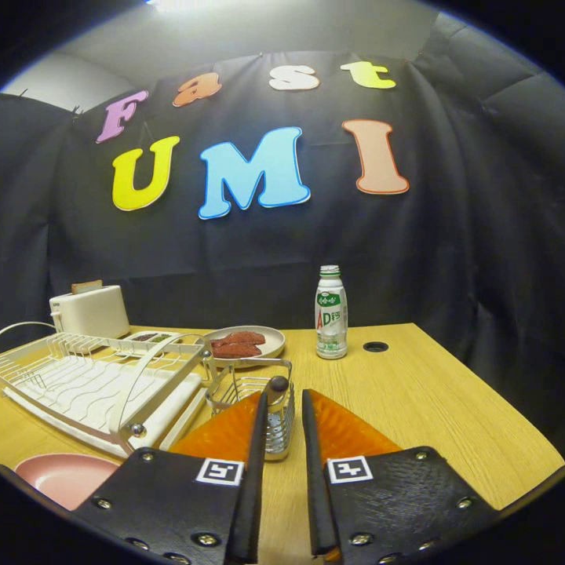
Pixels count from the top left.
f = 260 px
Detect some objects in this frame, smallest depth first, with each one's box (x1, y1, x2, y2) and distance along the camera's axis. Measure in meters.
1. white green bottle: [315, 265, 348, 359]; 0.449 m
2. brown food item: [212, 343, 261, 359]; 0.500 m
3. white toaster: [49, 286, 129, 339]; 0.550 m
4. white plate: [205, 326, 285, 363]; 0.555 m
5. blue letter M: [199, 127, 310, 220]; 0.639 m
6. yellow letter U: [112, 136, 180, 211]; 0.732 m

